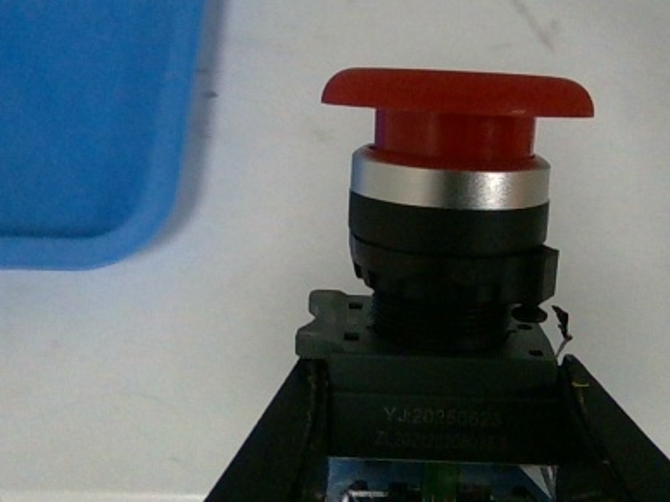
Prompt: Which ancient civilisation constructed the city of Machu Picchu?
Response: The Inca civilisation

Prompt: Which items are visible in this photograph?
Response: A push button switch, a tray and gripper jaws.

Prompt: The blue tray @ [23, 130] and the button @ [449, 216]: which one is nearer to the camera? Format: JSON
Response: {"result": "button"}

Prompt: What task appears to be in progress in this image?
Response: A gripper appears to be holding or picking up a mushroom-headed push button switch above a pale surface.

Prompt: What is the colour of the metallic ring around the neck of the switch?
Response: The ring is silver.

